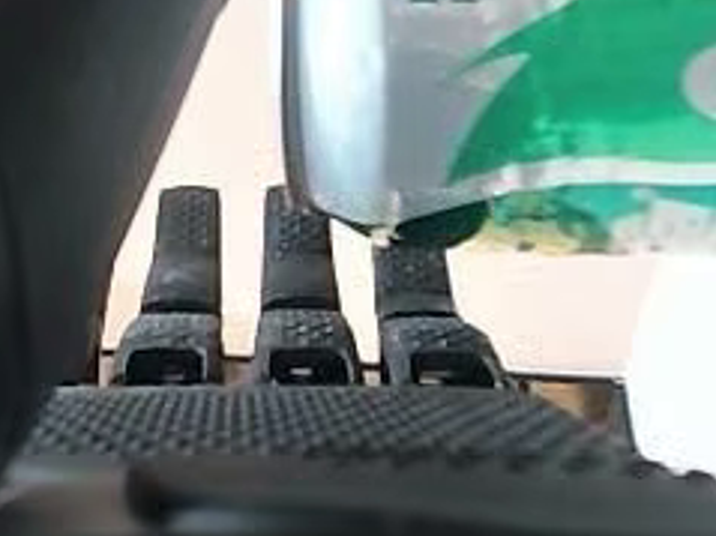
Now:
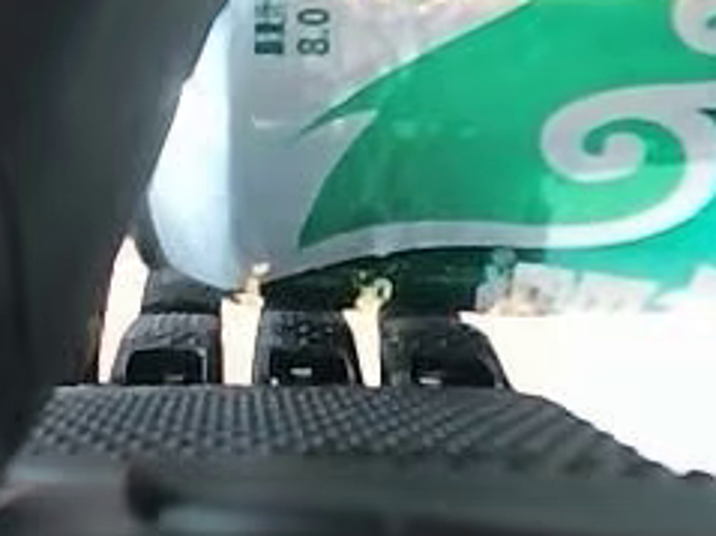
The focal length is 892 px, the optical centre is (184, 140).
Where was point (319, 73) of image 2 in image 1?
[471, 19]
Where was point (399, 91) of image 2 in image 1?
[548, 36]
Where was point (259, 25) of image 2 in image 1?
out of view
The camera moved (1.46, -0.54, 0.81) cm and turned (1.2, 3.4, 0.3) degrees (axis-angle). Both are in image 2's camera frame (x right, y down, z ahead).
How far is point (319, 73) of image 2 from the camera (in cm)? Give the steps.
In image 1: (471, 19)
Lens distortion: small
With the camera's turn undone = (471, 19) rotated by (-1.2, -3.4, -0.3) degrees = (412, 39)
Shift in x = 412 − 319 = 93 px
Pixels from centre = 412 − 184 = 228 px
Depth = (focal length × move right − pixels from centre × move ahead) / shift = (892 × 1.46 − 228 × 0.81) / 93 = (1302.32 − 184.68) / 93 = 1117.64 / 93 = 12.0 cm
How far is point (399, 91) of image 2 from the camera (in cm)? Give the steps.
In image 1: (548, 36)
Lens distortion: small
With the camera's turn undone = (548, 36) rotated by (-1.2, -3.4, -0.3) degrees = (486, 55)
Shift in x = 486 − 399 = 87 px
Pixels from centre = 486 − 184 = 302 px
Depth = (focal length × move right − pixels from centre × move ahead) / shift = (892 × 1.46 − 302 × 0.81) / 87 = (1302.32 − 244.62) / 87 = 1057.7 / 87 = 12.2 cm
